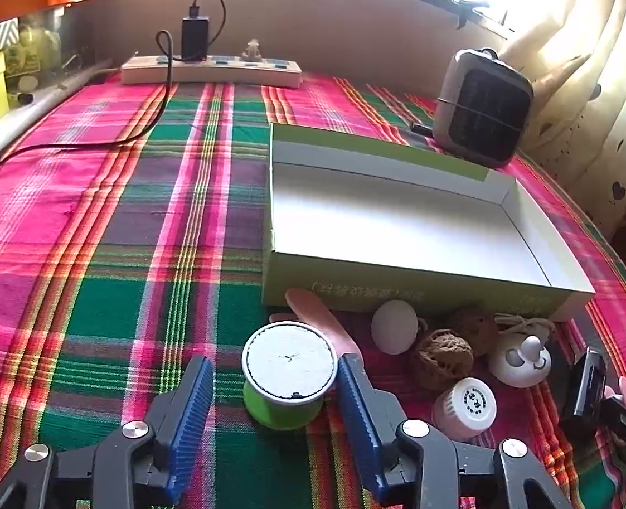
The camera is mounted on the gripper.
whats closer to the camera the shallow box at column 396, row 226 or the woven plaid cloth at column 106, row 287
Options: the shallow box | the woven plaid cloth
Answer: the woven plaid cloth
Is it the surface at column 11, row 154 or the green spool at column 289, row 376 that's farther from the camera?
Options: the green spool at column 289, row 376 | the surface at column 11, row 154
Answer: the surface at column 11, row 154
Which one is farther, camera-wise: the surface at column 436, row 319 or the surface at column 45, row 328?
Options: the surface at column 436, row 319 | the surface at column 45, row 328
Answer: the surface at column 436, row 319
